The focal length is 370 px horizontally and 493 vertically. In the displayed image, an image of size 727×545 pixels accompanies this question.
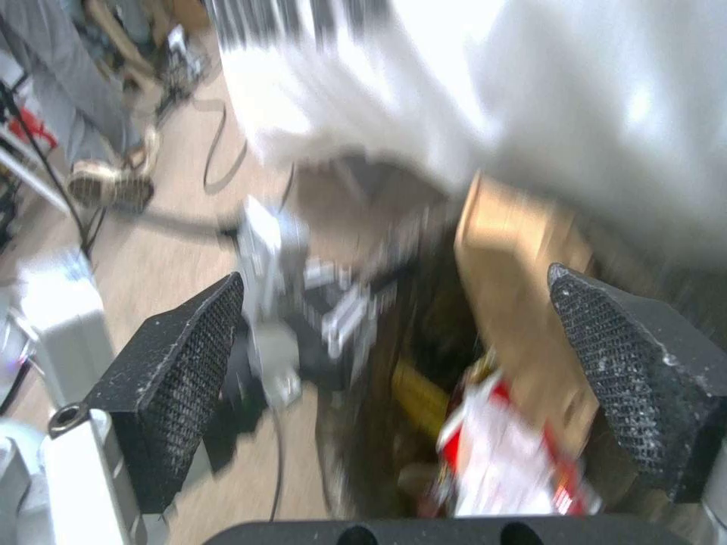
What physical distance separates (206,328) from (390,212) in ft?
2.393

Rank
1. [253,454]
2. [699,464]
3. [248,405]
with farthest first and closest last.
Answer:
[253,454] > [248,405] > [699,464]

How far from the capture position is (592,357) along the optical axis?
10.1 centimetres

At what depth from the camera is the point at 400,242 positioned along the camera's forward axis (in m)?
0.296

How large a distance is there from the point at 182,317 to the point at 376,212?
0.750m

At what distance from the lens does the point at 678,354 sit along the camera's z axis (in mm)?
76

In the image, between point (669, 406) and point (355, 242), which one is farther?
point (355, 242)

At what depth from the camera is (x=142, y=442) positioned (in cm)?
7.2

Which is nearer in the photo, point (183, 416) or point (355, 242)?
point (183, 416)

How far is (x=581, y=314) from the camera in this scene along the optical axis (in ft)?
0.345

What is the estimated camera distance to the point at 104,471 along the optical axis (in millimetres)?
63

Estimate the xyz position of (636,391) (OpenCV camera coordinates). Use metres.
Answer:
(0.063, 0.021, 0.085)

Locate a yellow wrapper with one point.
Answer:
[421,393]

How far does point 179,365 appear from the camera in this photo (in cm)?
8.4

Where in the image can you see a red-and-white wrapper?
(508, 462)

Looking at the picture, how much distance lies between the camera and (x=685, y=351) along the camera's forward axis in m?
0.077

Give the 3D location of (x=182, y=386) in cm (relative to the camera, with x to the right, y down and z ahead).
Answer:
(-4.3, 2.0, 8.6)

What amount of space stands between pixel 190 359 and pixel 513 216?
7.70 inches
